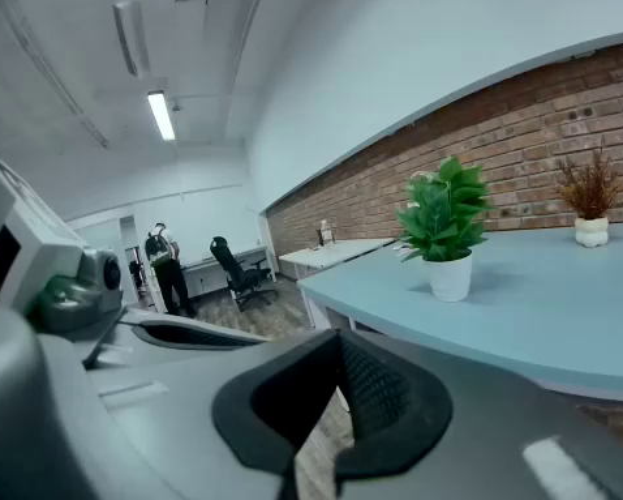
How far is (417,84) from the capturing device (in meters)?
0.667

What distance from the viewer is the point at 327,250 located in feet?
4.017

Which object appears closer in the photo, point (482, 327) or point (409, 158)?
point (482, 327)

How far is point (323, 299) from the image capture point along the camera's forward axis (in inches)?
24.43

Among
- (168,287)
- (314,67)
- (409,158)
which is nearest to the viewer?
(409,158)

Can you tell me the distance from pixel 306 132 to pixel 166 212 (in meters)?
3.095

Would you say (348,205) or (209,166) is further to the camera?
(209,166)

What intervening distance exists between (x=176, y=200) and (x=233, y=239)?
4.269 feet

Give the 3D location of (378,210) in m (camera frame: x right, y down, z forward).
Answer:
(0.472, -0.276, 1.317)

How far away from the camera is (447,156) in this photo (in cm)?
78.2

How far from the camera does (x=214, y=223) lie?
3587 millimetres

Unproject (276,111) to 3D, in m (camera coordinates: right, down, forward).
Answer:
(-0.452, -1.622, 2.027)

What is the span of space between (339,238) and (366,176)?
2.240 feet

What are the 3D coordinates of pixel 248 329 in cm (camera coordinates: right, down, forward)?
(-70.0, 86.9, 208.5)

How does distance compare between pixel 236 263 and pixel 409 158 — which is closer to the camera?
pixel 409 158

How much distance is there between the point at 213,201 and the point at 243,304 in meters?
2.041

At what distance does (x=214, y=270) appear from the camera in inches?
142.79

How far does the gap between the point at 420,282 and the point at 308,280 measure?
44.7 cm

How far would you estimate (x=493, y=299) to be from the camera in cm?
28.2

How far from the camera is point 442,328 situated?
27.8cm

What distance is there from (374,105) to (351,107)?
0.684 ft

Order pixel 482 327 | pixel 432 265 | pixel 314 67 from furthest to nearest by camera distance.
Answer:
1. pixel 314 67
2. pixel 432 265
3. pixel 482 327

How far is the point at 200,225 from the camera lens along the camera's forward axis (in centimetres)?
348.5
